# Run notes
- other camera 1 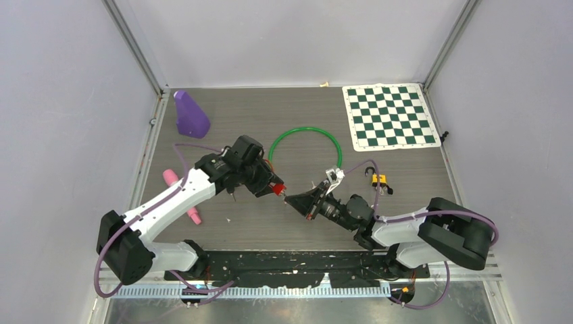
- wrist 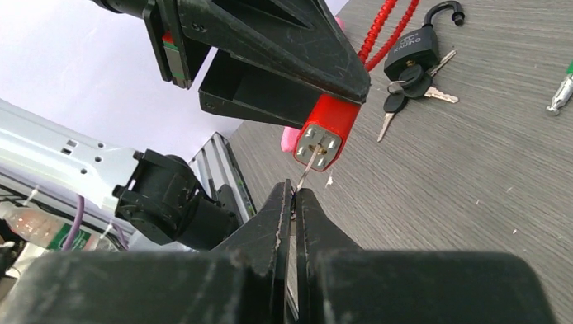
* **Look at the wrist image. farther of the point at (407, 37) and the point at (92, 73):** The point at (92, 73).
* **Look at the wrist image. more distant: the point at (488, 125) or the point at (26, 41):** The point at (26, 41).
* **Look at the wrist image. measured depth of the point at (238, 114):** 193mm.
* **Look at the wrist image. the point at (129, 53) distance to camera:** 639mm.
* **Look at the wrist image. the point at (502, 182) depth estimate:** 251mm.
